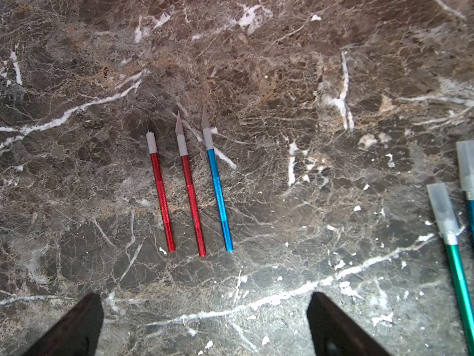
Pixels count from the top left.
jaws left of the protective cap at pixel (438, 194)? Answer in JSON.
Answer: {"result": true}
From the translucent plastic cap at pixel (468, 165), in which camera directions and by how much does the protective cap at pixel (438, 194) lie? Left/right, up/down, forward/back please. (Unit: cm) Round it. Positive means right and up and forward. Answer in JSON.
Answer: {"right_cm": -2, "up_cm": -2, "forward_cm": 0}
